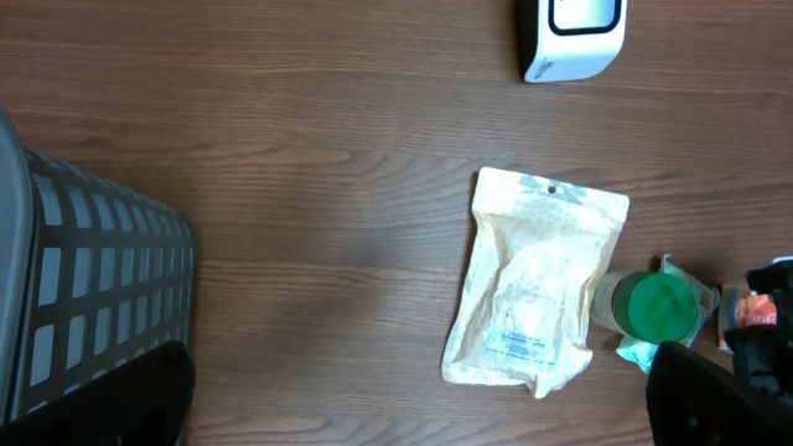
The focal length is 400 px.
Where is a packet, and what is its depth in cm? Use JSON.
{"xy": [549, 222], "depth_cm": 41.9}
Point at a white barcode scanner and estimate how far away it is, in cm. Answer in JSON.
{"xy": [571, 30], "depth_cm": 38.5}
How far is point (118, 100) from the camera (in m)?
0.418
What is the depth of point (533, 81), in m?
0.442
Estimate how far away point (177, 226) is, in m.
0.353
